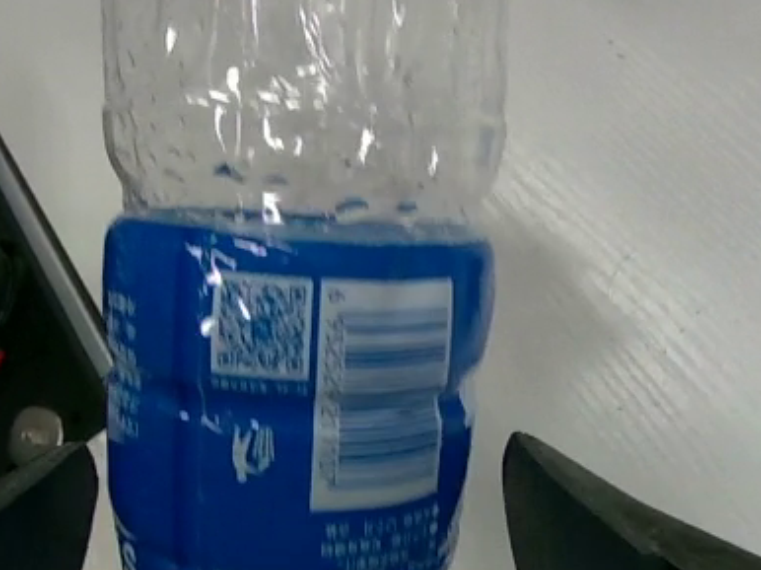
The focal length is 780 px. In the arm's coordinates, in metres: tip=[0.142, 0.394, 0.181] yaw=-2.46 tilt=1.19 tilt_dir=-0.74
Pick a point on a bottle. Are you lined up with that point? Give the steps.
Bottle: at (332, 369)
Going straight down, the gripper lands at: (297, 458)
Offset right in the picture ≈ 0.024 m
Offset up in the picture ≈ 0.004 m
Picture right, in the arm's axes = (cos(yaw), sin(yaw)) = (cos(-2.46), sin(-2.46)) = (-0.777, -0.630)
Picture up, in the arm's axes = (-sin(yaw), cos(yaw)) = (0.630, -0.777)
Move = offset right × picture right + offset up × picture up = 0.024 × (-0.777, -0.630) + 0.004 × (0.630, -0.777) = (-0.016, -0.018) m
Goal = tip + move = (0.142, 0.394) + (-0.016, -0.018) = (0.126, 0.376) m
Distance to move = √((-0.016)² + (-0.018)²) = 0.024 m
Lined up (within 0.02 m)? 0.024 ≥ 0.02, so no
